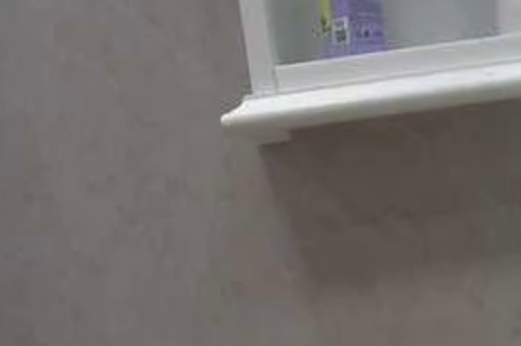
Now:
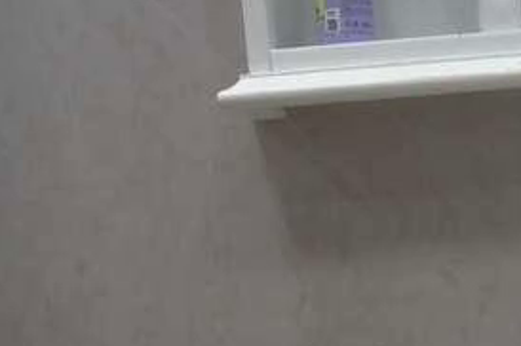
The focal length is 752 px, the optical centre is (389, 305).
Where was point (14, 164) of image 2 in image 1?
[1, 205]
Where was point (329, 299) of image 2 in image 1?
[349, 332]
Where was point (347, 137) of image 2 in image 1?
[359, 157]
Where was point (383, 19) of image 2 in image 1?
[393, 29]
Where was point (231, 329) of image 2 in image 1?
out of view
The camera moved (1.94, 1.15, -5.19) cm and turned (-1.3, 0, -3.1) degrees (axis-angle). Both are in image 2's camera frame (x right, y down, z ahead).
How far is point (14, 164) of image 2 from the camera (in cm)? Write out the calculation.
Match in image 1: (1, 205)
Lens distortion: small
Without the rotation = (1, 205) rotated by (1.3, 0, 3.1) degrees = (6, 167)
Disparity in x = 6 − 14 = -8 px, too small to triangulate
Depth by eye ≈ 68.2 cm
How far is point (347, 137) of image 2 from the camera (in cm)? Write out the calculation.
Match in image 1: (359, 157)
Lens distortion: small
Without the rotation = (359, 157) rotated by (1.3, 0, 3.1) degrees = (367, 138)
Disparity in x = 367 − 347 = 20 px
Pixels from centre = 367 − 389 = -22 px
Depth = (focal length × move right − pixels from centre × move ahead) / disparity = (752 × 1.94 − (-22) × (-5.19)) / 20 = (1458.88 − 114.18) / 20 = 1344.7 / 20 = 67.2 cm
